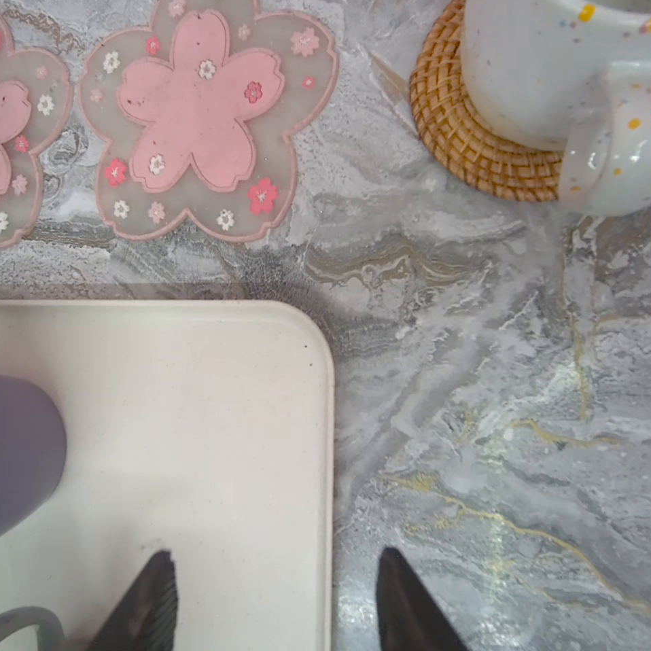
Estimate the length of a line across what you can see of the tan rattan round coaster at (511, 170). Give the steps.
Real size ≈ 8.8 cm
Edge pixels: (426, 39), (525, 200)
Size in the image = √((525 - 426)² + (200 - 39)²) = 189 px
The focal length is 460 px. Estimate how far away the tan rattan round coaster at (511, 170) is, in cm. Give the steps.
Depth = focal length × real size / size in the image = 460 × 8.8 / 189 = 21.4 cm
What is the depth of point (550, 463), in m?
0.203
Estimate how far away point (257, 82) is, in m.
0.249
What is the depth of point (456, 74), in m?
0.221
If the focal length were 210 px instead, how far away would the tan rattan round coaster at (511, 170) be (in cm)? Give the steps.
Depth = focal length × real size / size in the image = 210 × 8.8 / 189 = 9.8 cm
